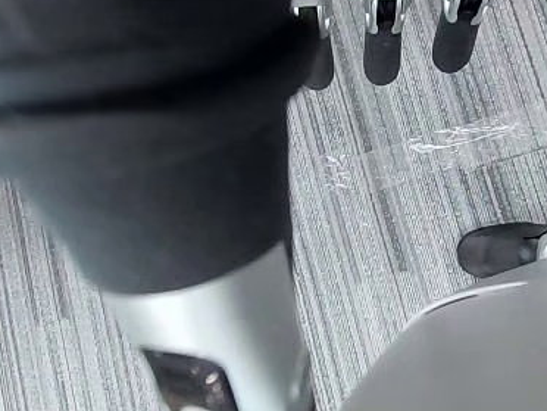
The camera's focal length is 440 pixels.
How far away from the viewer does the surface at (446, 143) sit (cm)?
58 cm.
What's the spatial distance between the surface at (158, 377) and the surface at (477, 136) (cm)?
58 cm.
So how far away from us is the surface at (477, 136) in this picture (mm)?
560 mm.
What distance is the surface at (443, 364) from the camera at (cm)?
8 cm.
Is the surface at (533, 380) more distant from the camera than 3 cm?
Yes.
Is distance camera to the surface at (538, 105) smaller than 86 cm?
Yes.
